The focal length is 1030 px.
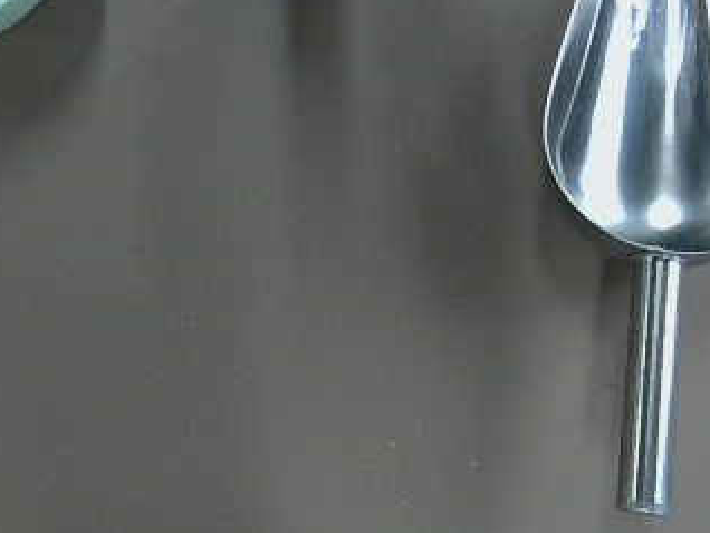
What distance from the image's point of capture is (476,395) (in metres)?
0.42

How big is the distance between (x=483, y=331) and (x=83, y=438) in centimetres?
16.7

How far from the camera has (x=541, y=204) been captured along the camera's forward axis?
1.406ft

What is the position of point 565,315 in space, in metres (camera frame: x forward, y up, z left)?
(0.421, -0.020, -0.087)

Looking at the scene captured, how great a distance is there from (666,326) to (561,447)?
2.83 inches

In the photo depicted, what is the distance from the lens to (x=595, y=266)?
424 mm

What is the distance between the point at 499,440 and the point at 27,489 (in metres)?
0.19

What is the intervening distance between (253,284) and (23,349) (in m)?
0.10

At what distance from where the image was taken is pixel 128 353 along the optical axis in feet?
1.38

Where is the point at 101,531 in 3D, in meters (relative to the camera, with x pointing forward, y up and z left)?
(0.408, -0.106, 0.101)

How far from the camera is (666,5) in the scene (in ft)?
1.39

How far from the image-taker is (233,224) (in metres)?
0.43

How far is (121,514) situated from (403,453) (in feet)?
0.38

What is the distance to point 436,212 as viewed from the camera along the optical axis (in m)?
0.43

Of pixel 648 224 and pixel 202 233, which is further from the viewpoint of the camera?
pixel 202 233

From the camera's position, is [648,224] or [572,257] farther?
[572,257]

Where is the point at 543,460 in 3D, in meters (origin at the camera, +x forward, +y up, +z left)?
(0.411, -0.078, -0.076)

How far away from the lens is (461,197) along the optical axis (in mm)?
429

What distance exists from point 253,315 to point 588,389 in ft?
0.46

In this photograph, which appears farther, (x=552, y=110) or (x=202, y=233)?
(x=202, y=233)

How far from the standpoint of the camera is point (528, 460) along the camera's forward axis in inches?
16.20
